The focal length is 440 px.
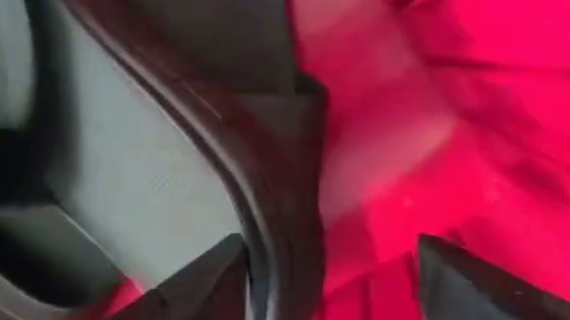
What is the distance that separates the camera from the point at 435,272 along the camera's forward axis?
0.087 metres

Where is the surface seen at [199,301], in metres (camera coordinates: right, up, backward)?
(-0.014, -0.023, -0.070)

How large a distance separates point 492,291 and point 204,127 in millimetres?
77

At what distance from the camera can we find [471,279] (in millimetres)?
74

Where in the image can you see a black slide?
(136,177)

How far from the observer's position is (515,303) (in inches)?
2.58

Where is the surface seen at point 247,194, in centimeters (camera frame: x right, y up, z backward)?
(-0.9, -0.9, -10.8)

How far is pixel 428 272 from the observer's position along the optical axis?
0.090 m

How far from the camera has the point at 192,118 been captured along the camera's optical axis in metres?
0.115

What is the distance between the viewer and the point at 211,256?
0.295 ft

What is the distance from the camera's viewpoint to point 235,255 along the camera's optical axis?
9.2 centimetres

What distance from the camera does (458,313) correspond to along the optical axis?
0.253 feet
